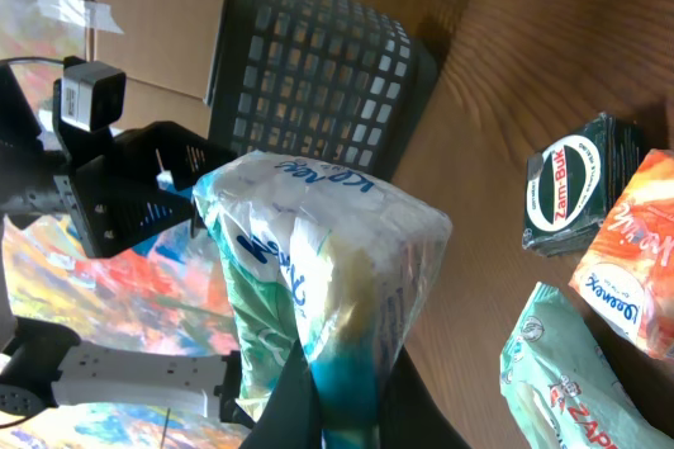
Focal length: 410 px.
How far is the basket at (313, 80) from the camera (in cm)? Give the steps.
Real size ≈ 26.1 cm
Edges: (214, 60), (415, 95)
Size in the image = √((415 - 214)² + (95 - 60)²) = 204 px
Depth = focal length × real size / size in the image = 410 × 26.1 / 204 = 52.5 cm
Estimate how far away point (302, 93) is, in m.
0.535
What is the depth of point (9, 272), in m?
1.181
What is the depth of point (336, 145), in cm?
58.7
